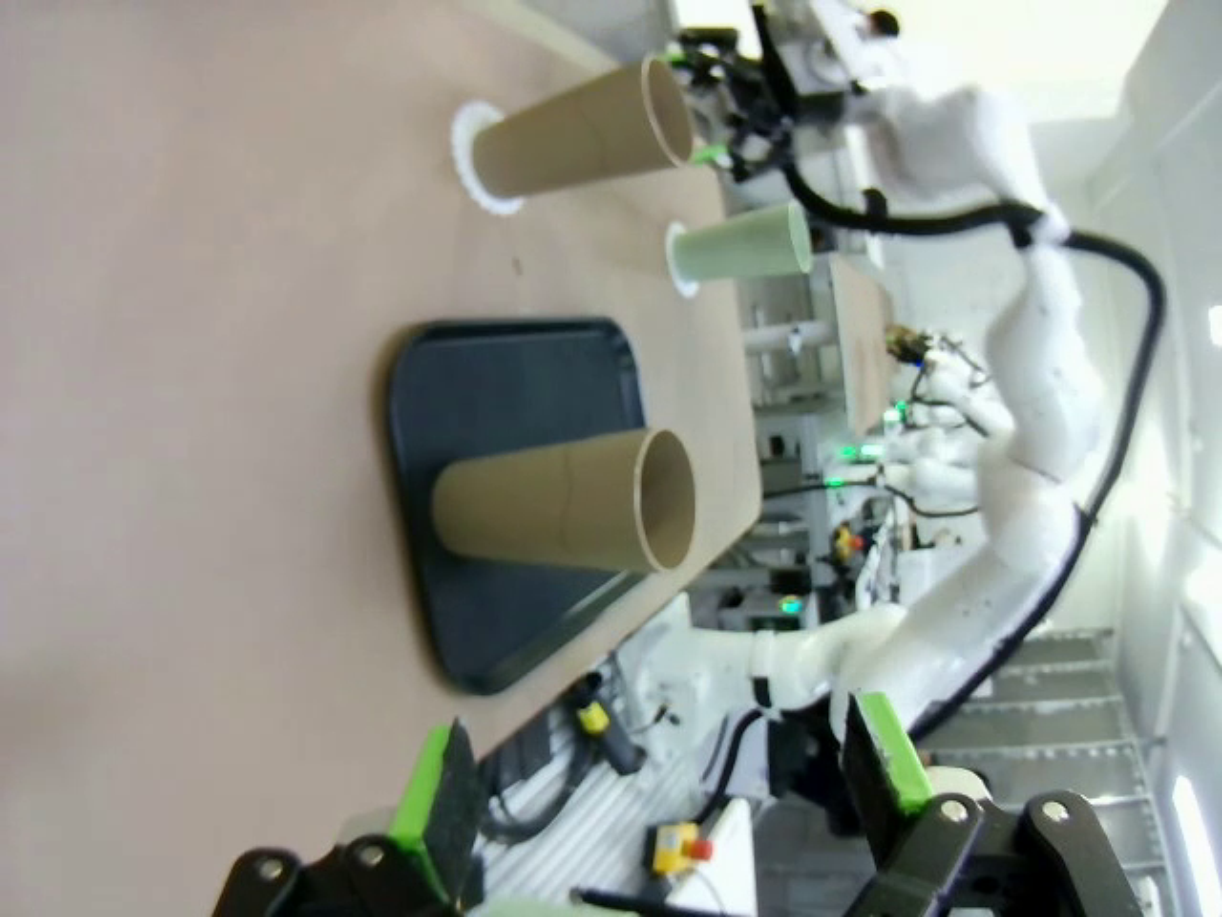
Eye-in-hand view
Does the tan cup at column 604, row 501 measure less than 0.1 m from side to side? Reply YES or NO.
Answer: YES.
